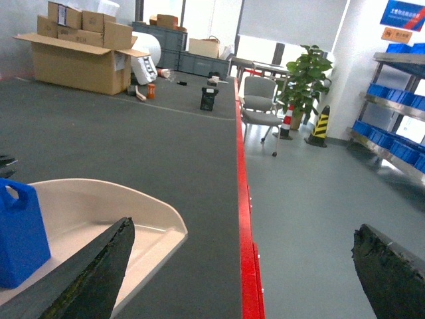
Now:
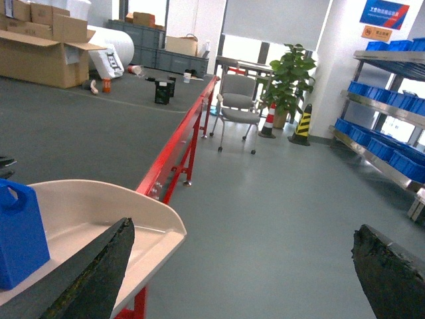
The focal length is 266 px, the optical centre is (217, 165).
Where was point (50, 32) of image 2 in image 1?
[101, 40]
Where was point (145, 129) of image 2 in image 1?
[209, 138]
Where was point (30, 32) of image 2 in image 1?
[81, 39]
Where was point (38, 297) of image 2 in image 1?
on the gripper
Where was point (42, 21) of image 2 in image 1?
[92, 28]
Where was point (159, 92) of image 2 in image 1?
[205, 99]
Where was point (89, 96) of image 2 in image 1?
[138, 102]
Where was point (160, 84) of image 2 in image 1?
[207, 90]
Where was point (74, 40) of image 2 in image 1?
[121, 47]
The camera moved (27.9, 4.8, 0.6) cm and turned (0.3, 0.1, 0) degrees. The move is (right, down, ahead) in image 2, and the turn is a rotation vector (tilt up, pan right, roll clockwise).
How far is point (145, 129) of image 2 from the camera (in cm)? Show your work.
In image 1: (209, 138)
Lens distortion: small
With the camera's turn undone = (209, 138) rotated by (-0.3, -0.1, 0) degrees = (209, 139)
Shift in x = 209 − 145 = 64 px
Pixels from centre = 209 − 217 = -8 px
Depth = (focal length × move right − pixels from centre × move ahead) / shift = (266 × 27.9 − (-8) × 0.6) / 64 = (7421.4 − (-4.8)) / 64 = 7426.2 / 64 = 116.0 cm
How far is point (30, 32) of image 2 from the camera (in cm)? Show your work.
In image 1: (81, 39)
Lens distortion: small
With the camera's turn undone = (81, 39) rotated by (-0.3, -0.1, 0) degrees = (81, 41)
Shift in x = 81 − 30 = 51 px
Pixels from centre = 81 − 217 = -136 px
Depth = (focal length × move right − pixels from centre × move ahead) / shift = (266 × 27.9 − (-136) × 0.6) / 51 = (7421.4 − (-81.6)) / 51 = 7503 / 51 = 147.1 cm
